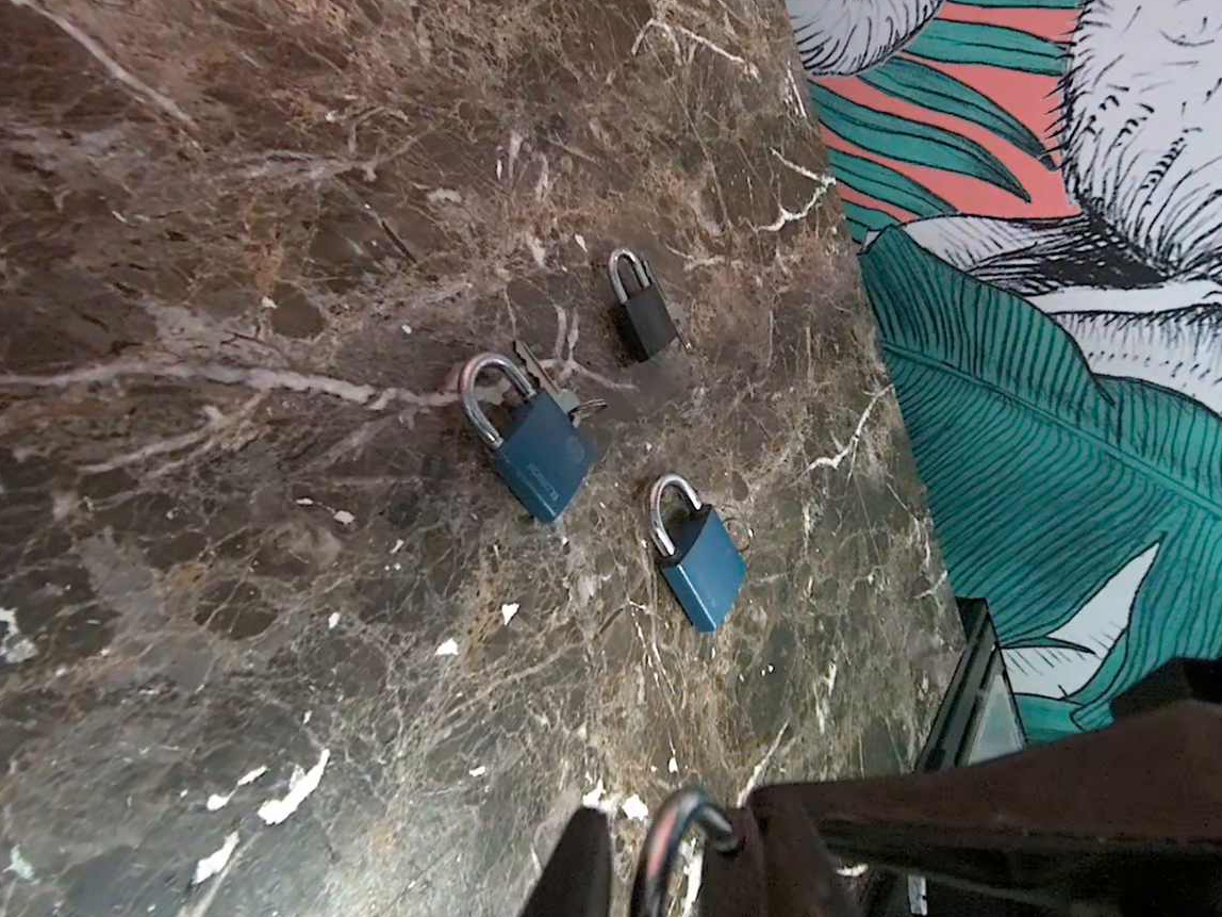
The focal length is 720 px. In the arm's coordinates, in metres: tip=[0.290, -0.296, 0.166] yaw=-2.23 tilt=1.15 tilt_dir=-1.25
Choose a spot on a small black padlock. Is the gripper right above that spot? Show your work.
Small black padlock: at (646, 326)
Spot straight below the gripper: (201, 802)
Offset right in the image ≈ 0.147 m
Offset up in the image ≈ 0.189 m
Image right, in the arm's axes = (cos(yaw), sin(yaw)) = (cos(-2.23), sin(-2.23)) = (-0.612, -0.790)
Image up, in the arm's axes = (-sin(yaw), cos(yaw)) = (0.790, -0.612)
Move = offset right * image right + offset up * image up = 0.147 * (-0.612, -0.790) + 0.189 * (0.790, -0.612) = (0.059, -0.232) m
New position = tip + move = (0.290, -0.296) + (0.059, -0.232) = (0.349, -0.528) m
Distance to move = sqrt(0.059^2 + (-0.232)^2) = 0.239 m
Lined up (within 0.02 m)? 0.239 >= 0.02, so no
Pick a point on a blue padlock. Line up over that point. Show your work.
Blue padlock: at (703, 566)
Spot straight below the gripper: (201, 802)
Offset right in the image ≈ 0.191 m
Offset up in the image ≈ 0.086 m
Image right, in the arm's axes = (cos(yaw), sin(yaw)) = (cos(-2.23), sin(-2.23)) = (-0.612, -0.790)
Image up, in the arm's axes = (-sin(yaw), cos(yaw)) = (0.790, -0.612)
Move = offset right * image right + offset up * image up = 0.191 * (-0.612, -0.790) + 0.086 * (0.790, -0.612) = (-0.049, -0.204) m
New position = tip + move = (0.290, -0.296) + (-0.049, -0.204) = (0.241, -0.500) m
Distance to move = sqrt((-0.049)^2 + (-0.204)^2) = 0.210 m
Lined up before the move (within 0.02 m)? 0.210 >= 0.02, so no
